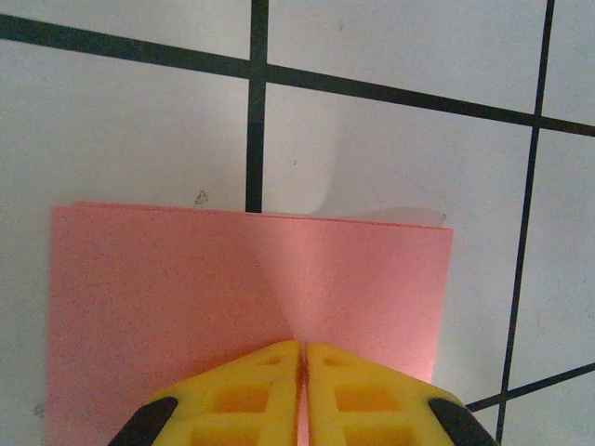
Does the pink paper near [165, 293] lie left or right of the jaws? left
